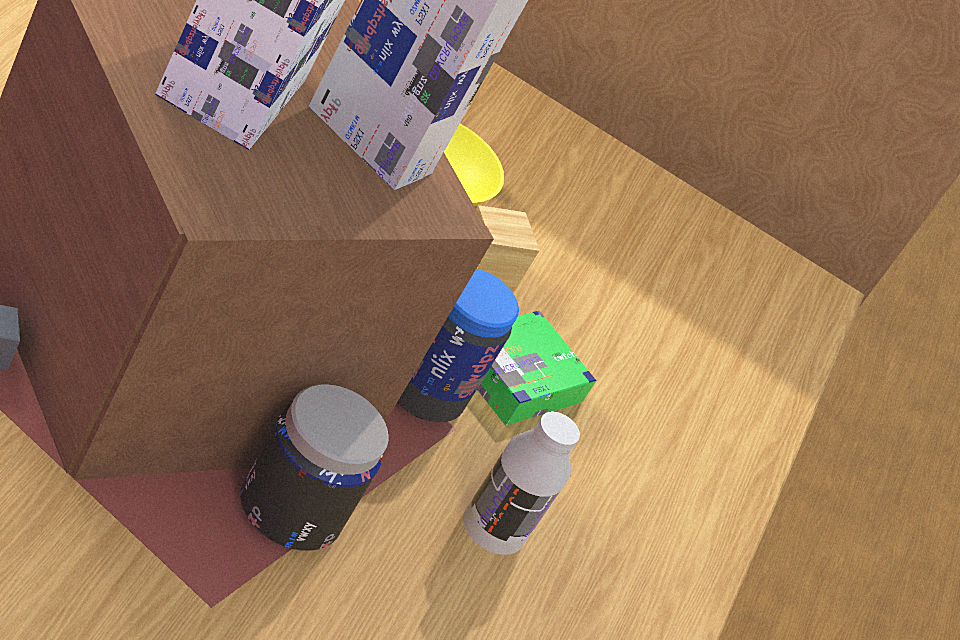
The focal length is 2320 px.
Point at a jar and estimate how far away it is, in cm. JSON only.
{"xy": [314, 467], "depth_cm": 152.9}
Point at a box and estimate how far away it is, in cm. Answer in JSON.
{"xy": [534, 373], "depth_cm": 177.8}
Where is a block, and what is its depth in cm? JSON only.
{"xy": [508, 244], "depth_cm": 185.0}
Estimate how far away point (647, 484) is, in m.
1.79
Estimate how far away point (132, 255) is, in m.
1.46
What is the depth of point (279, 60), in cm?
144.3
